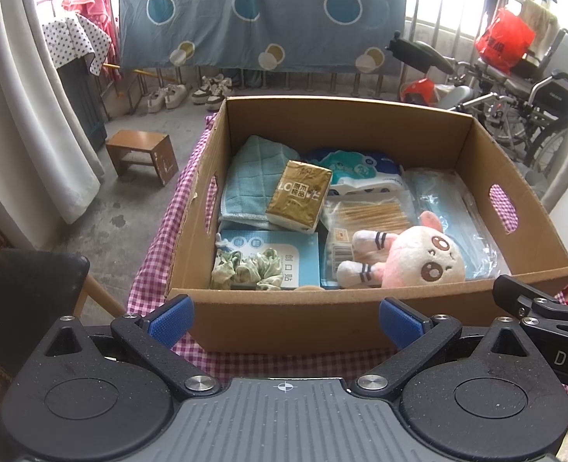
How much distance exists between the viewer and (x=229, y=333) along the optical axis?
20.4 cm

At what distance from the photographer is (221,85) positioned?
144.8 centimetres

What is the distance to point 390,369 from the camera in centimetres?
6.5

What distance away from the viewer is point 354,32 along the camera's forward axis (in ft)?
4.212

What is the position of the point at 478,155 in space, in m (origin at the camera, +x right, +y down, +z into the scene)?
(0.276, -0.107, 0.337)

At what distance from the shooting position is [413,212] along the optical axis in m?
0.320

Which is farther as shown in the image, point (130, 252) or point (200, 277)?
point (130, 252)

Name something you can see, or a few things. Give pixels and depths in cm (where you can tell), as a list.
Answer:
- cardboard box (286,316): 18.1 cm
- folded teal towel (247,180): 32.7 cm
- blue plaster box (282,256)
- brown tissue pack (299,196): 29.7 cm
- green scrunchie (243,272): 24.5 cm
- wooden stool (140,139): 99.9 cm

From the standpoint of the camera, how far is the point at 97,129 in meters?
1.167

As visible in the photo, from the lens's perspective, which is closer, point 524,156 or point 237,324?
point 237,324

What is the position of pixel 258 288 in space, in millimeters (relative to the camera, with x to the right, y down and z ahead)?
(-22, 49, 245)

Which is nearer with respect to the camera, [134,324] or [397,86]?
[134,324]

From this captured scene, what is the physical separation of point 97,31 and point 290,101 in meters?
1.326

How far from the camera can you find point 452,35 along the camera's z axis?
119.6cm

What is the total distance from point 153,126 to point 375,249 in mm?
1494

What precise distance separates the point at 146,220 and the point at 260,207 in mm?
798

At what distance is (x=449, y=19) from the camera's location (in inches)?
44.20

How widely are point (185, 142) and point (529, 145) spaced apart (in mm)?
1556
